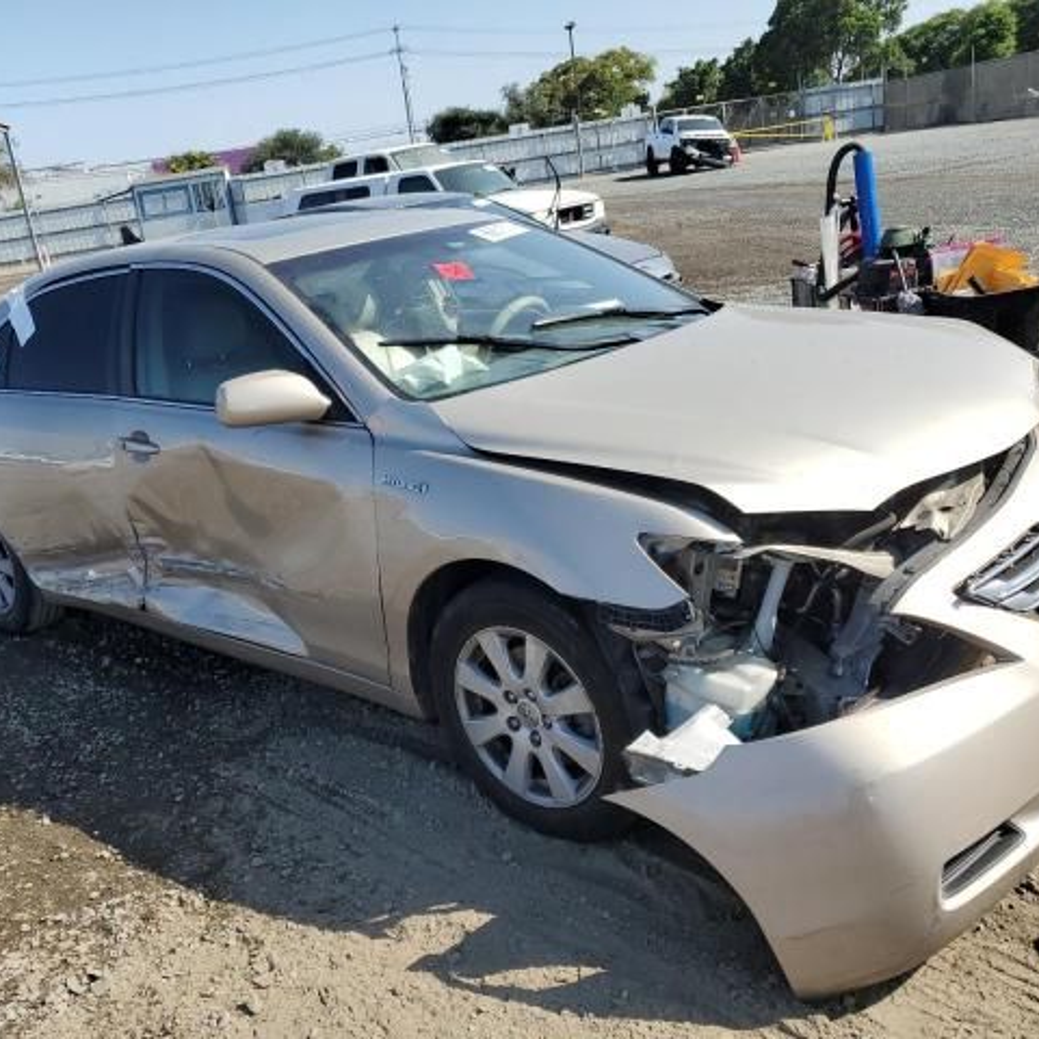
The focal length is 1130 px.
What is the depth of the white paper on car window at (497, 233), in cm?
435.4
